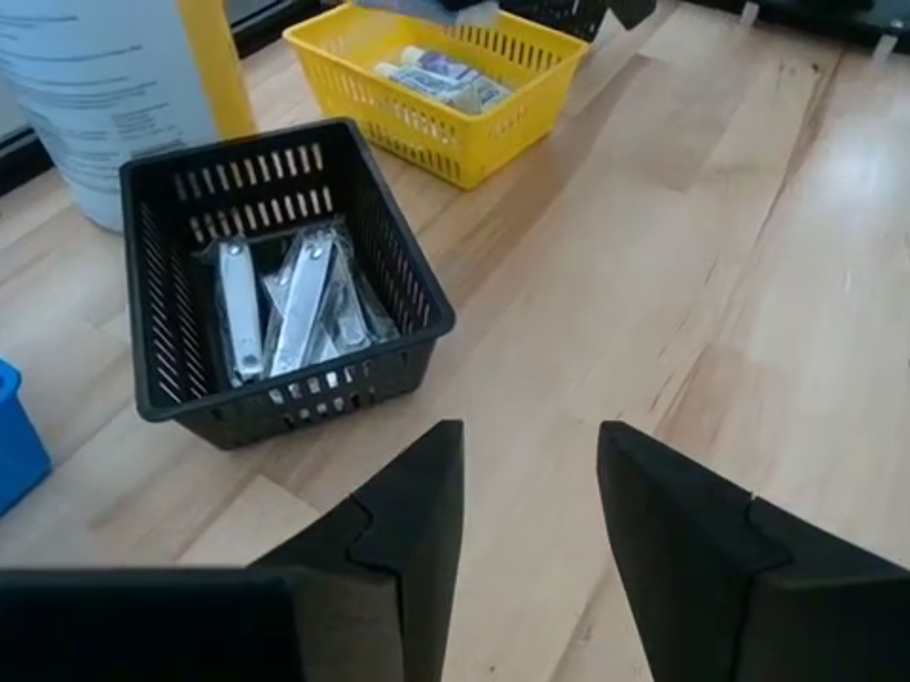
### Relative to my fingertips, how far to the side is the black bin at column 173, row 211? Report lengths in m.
About 0.162 m to the left, I think.

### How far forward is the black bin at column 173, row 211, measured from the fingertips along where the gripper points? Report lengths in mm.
About 210 mm.

